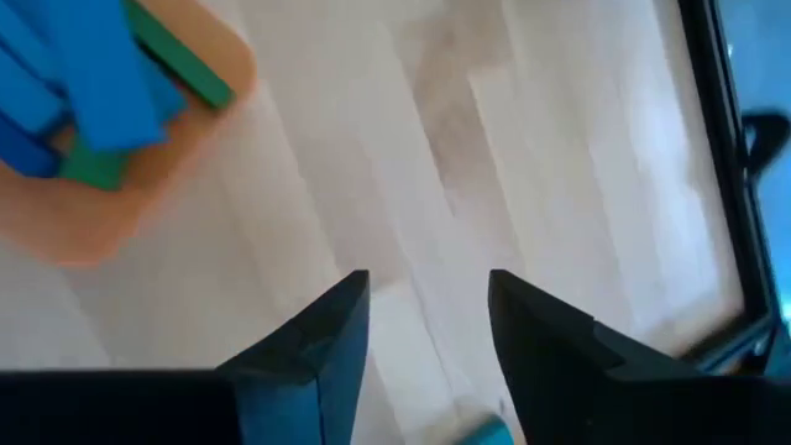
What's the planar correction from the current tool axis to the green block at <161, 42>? 14.5 centimetres to the left and 7.3 centimetres up
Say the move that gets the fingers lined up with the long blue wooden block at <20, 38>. 19.4 centimetres to the left and 7.2 centimetres up
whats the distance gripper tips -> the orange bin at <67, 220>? 22.9 centimetres
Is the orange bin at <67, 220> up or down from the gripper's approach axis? down
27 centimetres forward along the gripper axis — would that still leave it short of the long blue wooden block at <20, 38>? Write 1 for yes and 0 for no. 0
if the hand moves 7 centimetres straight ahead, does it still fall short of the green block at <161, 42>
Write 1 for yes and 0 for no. 1
